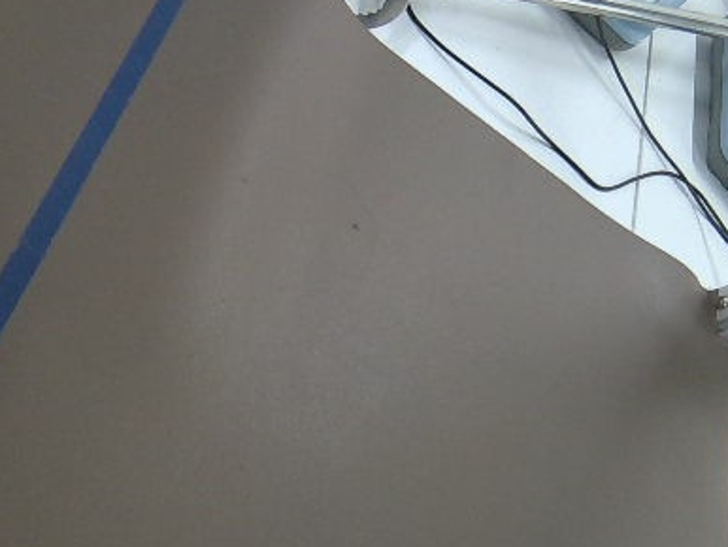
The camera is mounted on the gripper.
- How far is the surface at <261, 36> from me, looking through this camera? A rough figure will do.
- 42 cm
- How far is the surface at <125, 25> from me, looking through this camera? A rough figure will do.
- 38 cm
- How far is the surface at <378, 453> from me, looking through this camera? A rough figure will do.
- 37 cm
